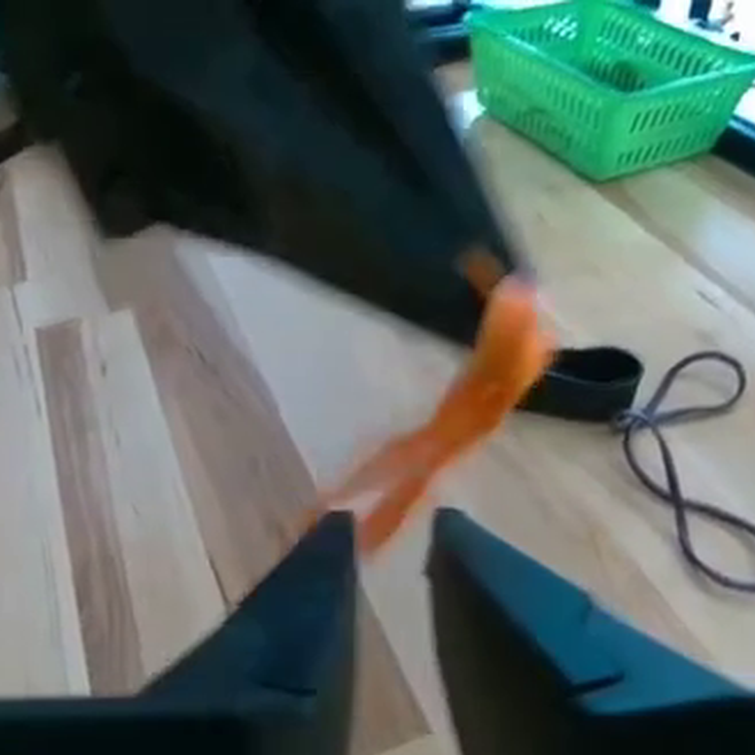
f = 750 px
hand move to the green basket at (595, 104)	Right 13.0 centimeters, up 7.1 centimeters, forward 33.7 centimeters.
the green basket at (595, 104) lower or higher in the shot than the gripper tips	Higher.
